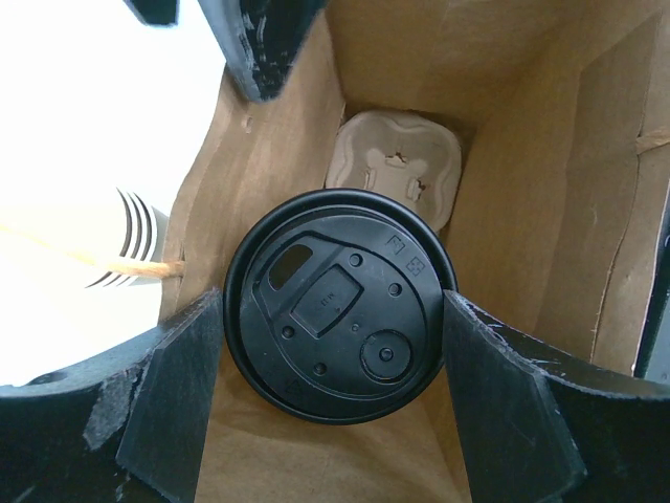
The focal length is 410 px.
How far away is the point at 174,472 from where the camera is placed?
0.323ft

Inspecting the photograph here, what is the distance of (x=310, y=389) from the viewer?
14.4 cm

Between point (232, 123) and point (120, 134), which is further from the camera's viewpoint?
point (120, 134)

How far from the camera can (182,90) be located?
42.8cm

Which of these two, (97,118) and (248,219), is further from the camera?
(97,118)

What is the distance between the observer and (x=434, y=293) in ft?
0.470

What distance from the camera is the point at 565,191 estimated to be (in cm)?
16.9

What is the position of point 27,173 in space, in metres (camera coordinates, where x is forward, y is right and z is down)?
(0.436, -0.336, -0.086)

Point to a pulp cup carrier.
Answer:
(393, 168)

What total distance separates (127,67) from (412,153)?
1.090 feet

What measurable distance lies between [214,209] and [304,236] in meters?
0.031

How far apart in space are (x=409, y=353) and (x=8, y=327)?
457mm

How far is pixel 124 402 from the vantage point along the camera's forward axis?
75mm

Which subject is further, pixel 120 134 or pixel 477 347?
pixel 120 134

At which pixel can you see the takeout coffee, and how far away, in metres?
(335, 304), 0.143 metres

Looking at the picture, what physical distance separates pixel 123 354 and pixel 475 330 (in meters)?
0.088

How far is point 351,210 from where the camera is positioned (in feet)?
0.474

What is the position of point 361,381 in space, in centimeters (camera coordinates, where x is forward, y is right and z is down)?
(14.6, 0.8, 4.6)

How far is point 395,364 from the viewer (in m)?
0.146
